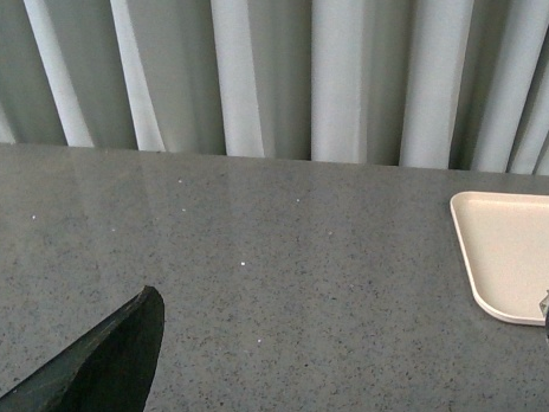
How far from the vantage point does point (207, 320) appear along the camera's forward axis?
1.444 ft

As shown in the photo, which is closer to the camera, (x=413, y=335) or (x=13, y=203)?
(x=413, y=335)

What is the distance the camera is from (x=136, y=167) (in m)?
0.720

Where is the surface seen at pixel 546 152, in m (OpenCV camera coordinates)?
(0.389, -0.077, 0.647)

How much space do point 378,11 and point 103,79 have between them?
421mm

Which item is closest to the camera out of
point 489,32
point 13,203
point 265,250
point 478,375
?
point 478,375

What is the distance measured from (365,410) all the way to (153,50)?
533mm

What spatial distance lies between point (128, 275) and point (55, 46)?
0.375m

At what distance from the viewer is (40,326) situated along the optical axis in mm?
446

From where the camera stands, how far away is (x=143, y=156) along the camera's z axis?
747mm

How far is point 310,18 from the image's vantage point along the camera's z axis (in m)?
0.636

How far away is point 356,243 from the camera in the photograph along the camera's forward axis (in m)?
0.535

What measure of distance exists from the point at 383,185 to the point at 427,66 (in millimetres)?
168

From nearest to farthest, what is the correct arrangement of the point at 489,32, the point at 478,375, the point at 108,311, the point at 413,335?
the point at 478,375 < the point at 413,335 < the point at 108,311 < the point at 489,32

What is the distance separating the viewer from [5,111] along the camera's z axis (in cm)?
78.3

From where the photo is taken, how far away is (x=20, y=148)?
0.790 metres

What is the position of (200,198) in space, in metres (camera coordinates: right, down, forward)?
(-0.097, -0.010, 0.633)

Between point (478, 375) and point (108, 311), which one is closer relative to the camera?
point (478, 375)

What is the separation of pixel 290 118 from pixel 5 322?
455 mm

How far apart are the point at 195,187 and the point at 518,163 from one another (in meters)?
0.465

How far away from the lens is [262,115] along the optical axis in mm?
689

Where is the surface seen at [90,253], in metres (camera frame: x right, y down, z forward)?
(-0.203, 0.053, 0.537)
